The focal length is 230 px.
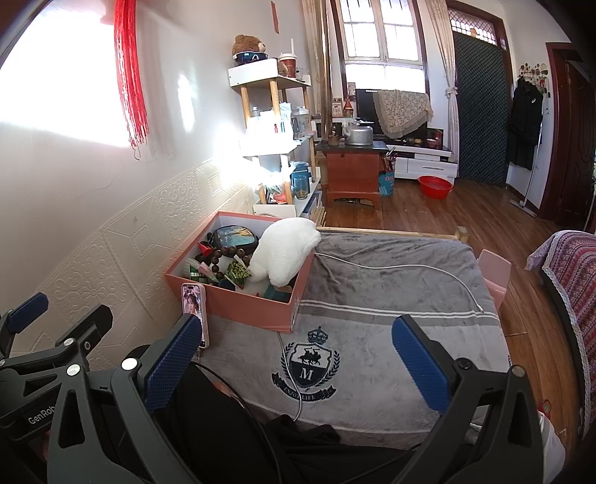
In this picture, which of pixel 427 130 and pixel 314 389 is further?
pixel 427 130

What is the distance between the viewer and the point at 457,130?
1852mm

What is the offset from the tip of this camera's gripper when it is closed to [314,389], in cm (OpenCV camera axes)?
(4.1, 25.8, 26.8)

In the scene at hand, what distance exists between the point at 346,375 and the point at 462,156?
9.385 feet

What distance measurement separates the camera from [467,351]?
0.379 meters

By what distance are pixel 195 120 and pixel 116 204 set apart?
368 millimetres

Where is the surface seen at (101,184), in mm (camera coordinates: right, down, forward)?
(-387, -123, 326)

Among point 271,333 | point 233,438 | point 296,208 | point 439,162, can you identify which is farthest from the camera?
point 439,162

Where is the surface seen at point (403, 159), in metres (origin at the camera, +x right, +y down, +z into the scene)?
(1.161, -0.914, 2.093)

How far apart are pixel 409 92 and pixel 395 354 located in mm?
2502

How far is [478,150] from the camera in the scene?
6.328 ft

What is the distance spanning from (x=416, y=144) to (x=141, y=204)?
2580 millimetres

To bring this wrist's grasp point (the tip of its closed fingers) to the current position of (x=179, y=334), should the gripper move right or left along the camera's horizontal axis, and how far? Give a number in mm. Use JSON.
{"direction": "left", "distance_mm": 54}

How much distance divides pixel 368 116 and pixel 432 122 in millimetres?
791

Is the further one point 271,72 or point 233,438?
point 271,72

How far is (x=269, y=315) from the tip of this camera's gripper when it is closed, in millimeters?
386

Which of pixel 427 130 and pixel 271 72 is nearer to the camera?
pixel 271 72

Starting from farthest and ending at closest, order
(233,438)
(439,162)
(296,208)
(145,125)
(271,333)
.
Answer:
1. (439,162)
2. (296,208)
3. (271,333)
4. (145,125)
5. (233,438)

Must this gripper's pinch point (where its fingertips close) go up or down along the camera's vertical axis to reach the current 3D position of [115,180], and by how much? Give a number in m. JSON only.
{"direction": "up", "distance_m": 0.175}

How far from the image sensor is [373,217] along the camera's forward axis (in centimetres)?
167.0

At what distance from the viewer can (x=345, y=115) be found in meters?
2.208

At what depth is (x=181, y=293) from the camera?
49.6cm

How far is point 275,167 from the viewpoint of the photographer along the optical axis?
3.608 feet

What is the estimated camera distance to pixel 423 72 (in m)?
1.697

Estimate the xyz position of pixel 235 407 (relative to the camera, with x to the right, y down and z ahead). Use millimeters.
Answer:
(-87, 242, 271)

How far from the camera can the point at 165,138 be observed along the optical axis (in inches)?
18.94

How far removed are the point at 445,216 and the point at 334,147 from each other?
1.078 meters
